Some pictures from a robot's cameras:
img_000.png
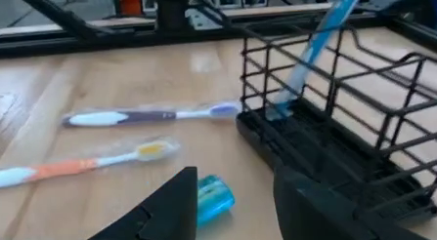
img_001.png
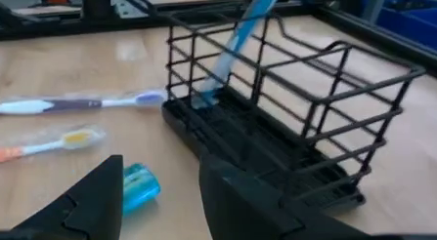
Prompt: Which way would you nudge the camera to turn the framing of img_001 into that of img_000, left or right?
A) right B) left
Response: B)

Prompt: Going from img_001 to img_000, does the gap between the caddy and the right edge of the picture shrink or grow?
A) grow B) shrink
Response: B)

